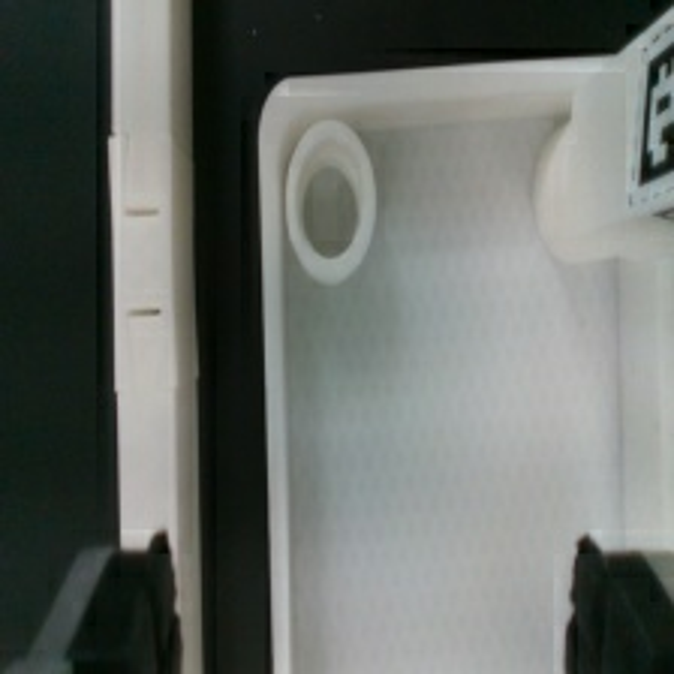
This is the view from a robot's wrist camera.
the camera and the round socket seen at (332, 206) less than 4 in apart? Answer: no
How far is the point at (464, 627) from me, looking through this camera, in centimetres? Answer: 20.2 cm or so.
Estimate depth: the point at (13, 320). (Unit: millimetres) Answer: It's 195 mm away.
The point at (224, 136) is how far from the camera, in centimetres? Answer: Somewhere near 19.9 cm.
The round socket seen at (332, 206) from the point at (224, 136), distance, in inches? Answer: Roughly 1.9 in in a straight line.
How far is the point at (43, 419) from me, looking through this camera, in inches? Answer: The depth is 7.7 in.
